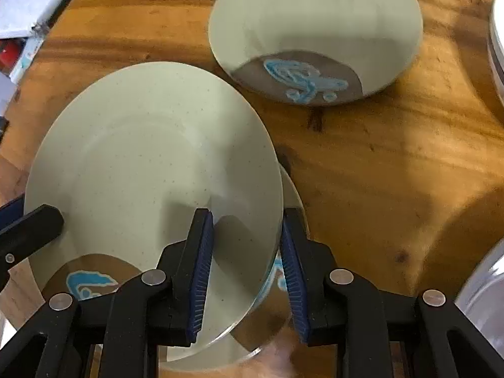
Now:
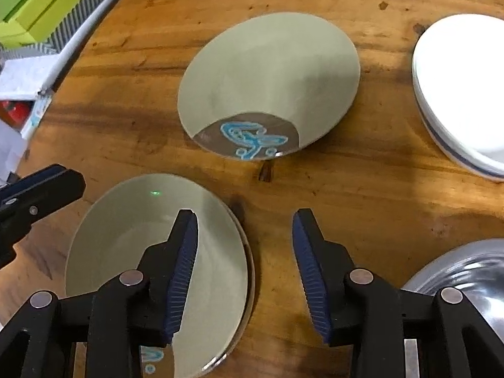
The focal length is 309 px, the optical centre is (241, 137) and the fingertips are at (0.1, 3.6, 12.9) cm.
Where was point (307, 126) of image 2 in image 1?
[369, 73]
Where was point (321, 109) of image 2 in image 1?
[383, 57]
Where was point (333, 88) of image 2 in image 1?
[395, 36]
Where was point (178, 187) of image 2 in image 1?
[212, 133]
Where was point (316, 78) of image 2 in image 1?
[375, 23]
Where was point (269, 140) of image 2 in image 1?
[326, 84]
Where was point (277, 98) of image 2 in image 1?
[332, 39]
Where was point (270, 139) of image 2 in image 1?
[327, 82]
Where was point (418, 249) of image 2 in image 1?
[476, 222]
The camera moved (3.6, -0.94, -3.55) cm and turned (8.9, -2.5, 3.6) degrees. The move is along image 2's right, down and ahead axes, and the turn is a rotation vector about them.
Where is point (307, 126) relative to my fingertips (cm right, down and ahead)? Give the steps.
Match in image 1: (369, 73)
Lens distortion: too large to triangulate
Depth ≈ 20.4 cm
Right of the camera = (x − centre x) × depth / focal length = (307 − 241) × 20.4 / 309 = 4.4 cm
Down from the camera = (y − centre y) × depth / focal length = (126 − 137) × 20.4 / 309 = -0.7 cm
Offset = (right, down, depth) − fingertips = (4.4, -0.7, 20.4) − (0.1, 3.6, 12.9) = (4.3, -4.3, 7.5) cm
Is that point where the fingertips would close? no
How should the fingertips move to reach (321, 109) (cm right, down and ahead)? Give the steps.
Match in image 1: (383, 57)
Lens distortion: too large to triangulate
Depth ≈ 21.0 cm
Right of the camera = (x − centre x) × depth / focal length = (321 − 241) × 21.0 / 309 = 5.4 cm
Down from the camera = (y − centre y) × depth / focal length = (109 − 137) × 21.0 / 309 = -1.9 cm
Offset = (right, down, depth) − fingertips = (5.4, -1.9, 21.0) − (0.1, 3.6, 12.9) = (5.3, -5.5, 8.1) cm
Is that point where the fingertips would close? no
